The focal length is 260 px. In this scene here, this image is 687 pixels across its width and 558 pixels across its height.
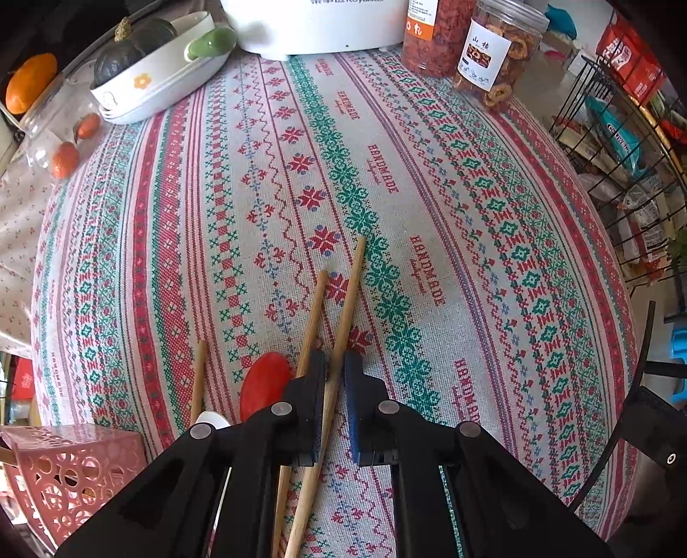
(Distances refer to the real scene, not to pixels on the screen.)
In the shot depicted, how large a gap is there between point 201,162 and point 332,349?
16.3 cm

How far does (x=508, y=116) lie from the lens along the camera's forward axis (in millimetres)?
171

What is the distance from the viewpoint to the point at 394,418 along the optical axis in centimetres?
7.3

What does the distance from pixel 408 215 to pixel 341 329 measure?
0.250 ft

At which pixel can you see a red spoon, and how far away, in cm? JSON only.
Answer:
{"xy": [263, 384], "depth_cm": 11.7}

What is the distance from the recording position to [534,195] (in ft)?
0.482

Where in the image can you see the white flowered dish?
(163, 82)

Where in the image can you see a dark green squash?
(129, 47)

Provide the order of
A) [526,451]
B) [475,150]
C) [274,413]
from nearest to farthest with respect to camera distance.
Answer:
1. [274,413]
2. [526,451]
3. [475,150]

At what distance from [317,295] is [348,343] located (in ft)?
0.096

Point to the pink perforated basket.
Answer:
(64, 477)

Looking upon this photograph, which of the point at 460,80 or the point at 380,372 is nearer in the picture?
the point at 380,372

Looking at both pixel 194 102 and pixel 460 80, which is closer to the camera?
pixel 460 80

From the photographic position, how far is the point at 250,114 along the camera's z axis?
0.175 m

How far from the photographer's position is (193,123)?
177 mm

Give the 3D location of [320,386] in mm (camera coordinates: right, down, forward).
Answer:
(-6, 36, 95)

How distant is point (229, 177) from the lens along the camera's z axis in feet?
0.518

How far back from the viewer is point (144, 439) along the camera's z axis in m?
0.118

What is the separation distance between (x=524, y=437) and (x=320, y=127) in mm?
247

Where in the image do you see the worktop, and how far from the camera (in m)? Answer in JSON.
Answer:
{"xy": [472, 206], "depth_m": 0.146}

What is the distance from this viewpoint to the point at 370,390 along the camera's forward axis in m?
0.089

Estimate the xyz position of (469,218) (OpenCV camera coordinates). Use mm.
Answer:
(83, -44, 144)
